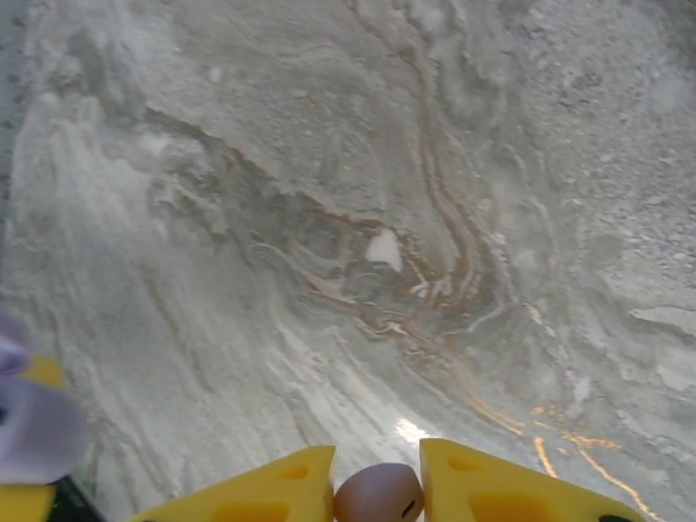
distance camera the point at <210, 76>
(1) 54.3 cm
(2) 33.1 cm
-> (2)
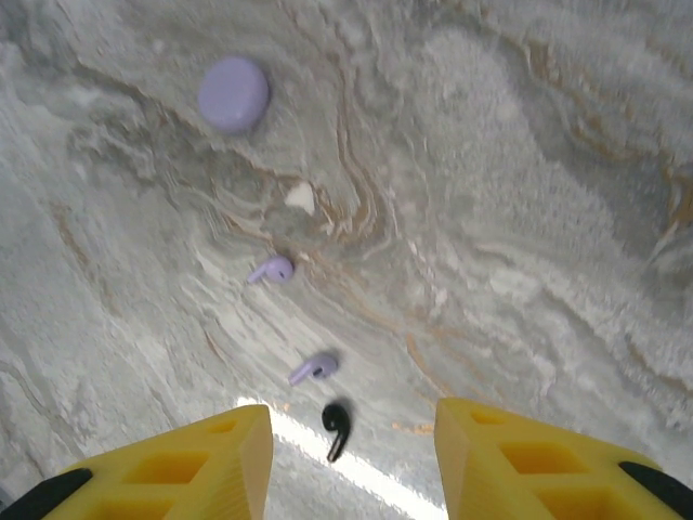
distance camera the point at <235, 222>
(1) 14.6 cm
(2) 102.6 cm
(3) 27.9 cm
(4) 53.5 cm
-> (3)
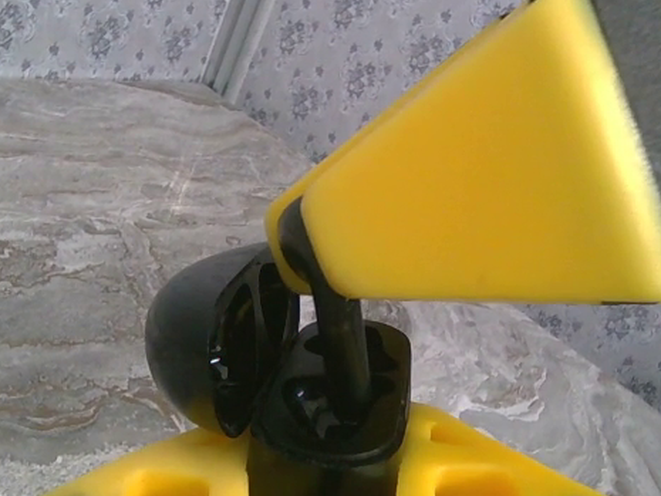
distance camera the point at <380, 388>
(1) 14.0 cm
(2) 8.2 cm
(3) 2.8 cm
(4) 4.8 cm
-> (2)
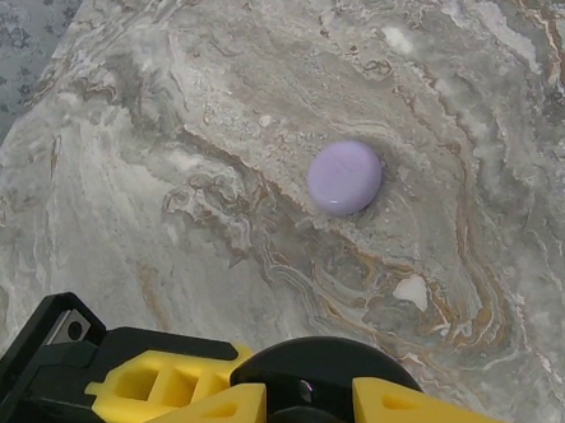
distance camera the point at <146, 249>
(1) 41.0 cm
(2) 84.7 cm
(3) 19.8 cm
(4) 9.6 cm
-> (1)
